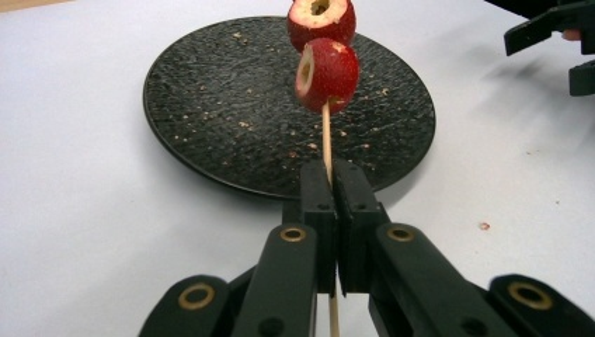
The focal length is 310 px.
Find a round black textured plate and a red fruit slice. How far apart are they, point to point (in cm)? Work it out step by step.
Round black textured plate: pixel (230, 121), depth ~ 20.9 cm
Red fruit slice: pixel (327, 75), depth ~ 10.8 cm
Offset in the image plane ~ 5.6 cm
Depth offset = 20.9 - 10.8 = 10.1 cm
Straight-line distance = sqrt(offset in the image plane**2 + depth offset**2) = sqrt(5.6**2 + 10.1**2) = 11.5 cm
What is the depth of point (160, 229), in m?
0.17
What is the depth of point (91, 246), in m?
0.16
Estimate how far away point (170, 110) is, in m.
0.20
